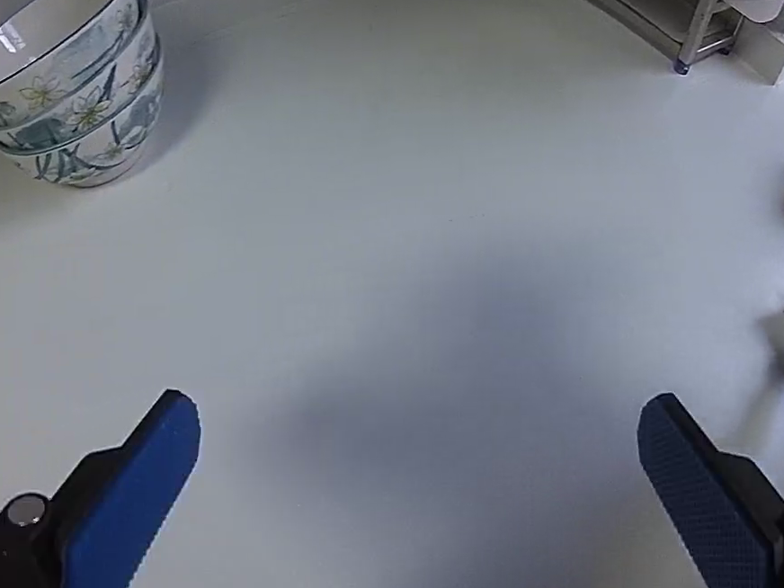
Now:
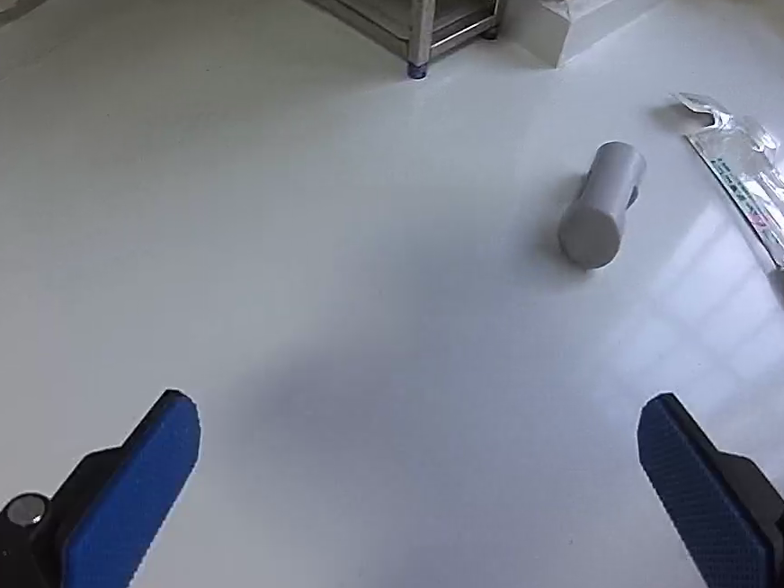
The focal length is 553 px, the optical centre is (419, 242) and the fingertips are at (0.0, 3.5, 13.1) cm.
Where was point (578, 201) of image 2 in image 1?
out of view
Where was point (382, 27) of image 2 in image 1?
[659, 28]
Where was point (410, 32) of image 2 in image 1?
[685, 37]
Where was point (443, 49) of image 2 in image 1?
[701, 55]
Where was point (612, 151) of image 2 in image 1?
out of view
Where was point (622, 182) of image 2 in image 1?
out of view
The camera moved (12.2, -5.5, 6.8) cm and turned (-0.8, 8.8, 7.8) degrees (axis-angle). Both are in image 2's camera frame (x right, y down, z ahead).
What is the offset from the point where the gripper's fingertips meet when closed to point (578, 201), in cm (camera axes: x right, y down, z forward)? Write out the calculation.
In image 1: out of view, so can't triangulate
Depth ≈ 25.3 cm
Right of the camera ≈ 7.5 cm
Down from the camera ≈ -1.9 cm
Offset = (right, down, depth) - fingertips = (7.5, -1.9, 25.3) - (0.0, 3.5, 13.1) = (7.5, -5.4, 12.2) cm
Between the fingers? no
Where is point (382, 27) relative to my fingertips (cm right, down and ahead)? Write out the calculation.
In image 1: (659, 28)
Lens distortion: too large to triangulate
Depth ≈ 32.2 cm
Right of the camera ≈ -2.3 cm
Down from the camera ≈ -13.2 cm
Offset = (right, down, depth) - fingertips = (-2.3, -13.2, 32.2) - (0.0, 3.5, 13.1) = (-2.3, -16.7, 19.1) cm
Between the fingers? no
